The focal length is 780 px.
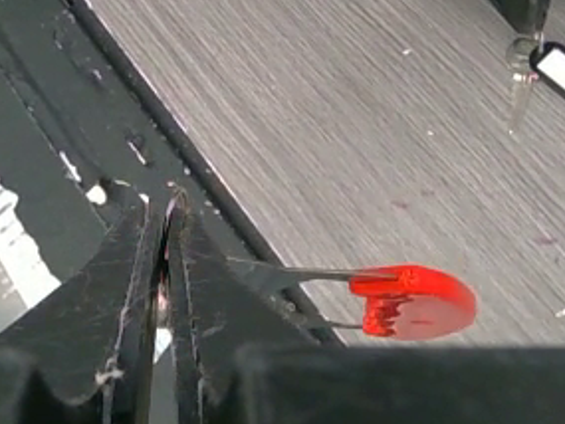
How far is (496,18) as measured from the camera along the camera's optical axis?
1.434 feet

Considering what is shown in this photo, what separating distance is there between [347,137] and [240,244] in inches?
3.34

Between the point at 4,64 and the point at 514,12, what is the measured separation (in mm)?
315

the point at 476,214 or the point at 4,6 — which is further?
the point at 4,6

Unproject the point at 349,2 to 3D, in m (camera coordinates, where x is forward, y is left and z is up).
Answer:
(0.455, -0.039, 0.123)

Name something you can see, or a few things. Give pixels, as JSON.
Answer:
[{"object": "keyring", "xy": [411, 302]}]

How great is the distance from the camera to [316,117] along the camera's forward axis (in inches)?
17.57

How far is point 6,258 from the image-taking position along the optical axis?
1.528 feet

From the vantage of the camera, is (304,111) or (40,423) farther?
(304,111)

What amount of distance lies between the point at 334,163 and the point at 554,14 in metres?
0.142

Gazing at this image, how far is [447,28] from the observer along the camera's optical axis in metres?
0.441

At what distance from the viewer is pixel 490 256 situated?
1.365 ft

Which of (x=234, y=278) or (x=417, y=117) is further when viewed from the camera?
(x=417, y=117)

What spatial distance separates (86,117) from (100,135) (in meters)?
0.016

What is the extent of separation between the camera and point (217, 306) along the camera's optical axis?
9.7 centimetres

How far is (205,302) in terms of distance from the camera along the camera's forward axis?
0.320ft

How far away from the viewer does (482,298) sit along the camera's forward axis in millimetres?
413

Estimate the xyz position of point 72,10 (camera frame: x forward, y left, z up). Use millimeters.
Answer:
(496, 139, 134)
